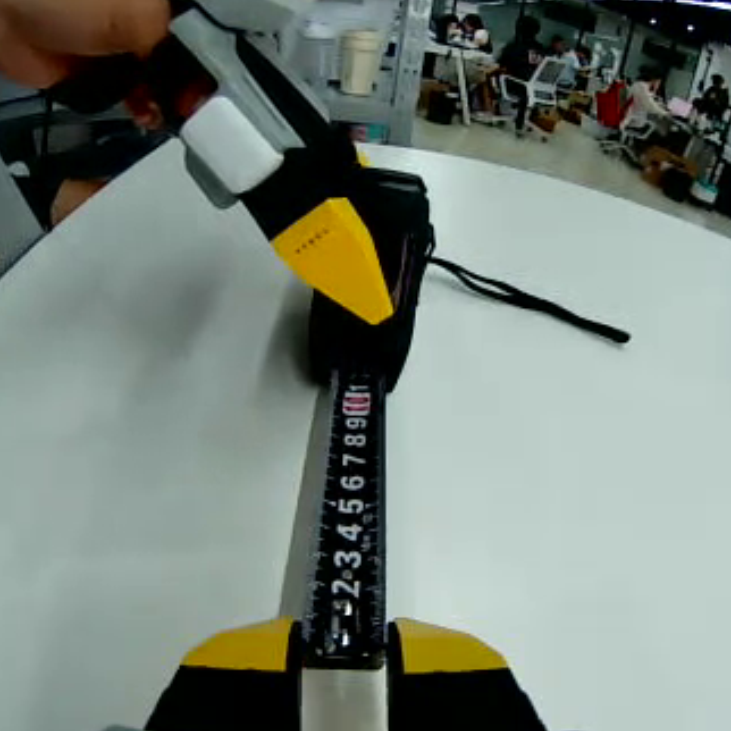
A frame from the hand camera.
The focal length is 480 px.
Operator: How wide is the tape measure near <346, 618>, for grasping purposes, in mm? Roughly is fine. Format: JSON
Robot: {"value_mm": 19}
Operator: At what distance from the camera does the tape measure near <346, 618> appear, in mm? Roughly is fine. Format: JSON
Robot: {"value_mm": 119}
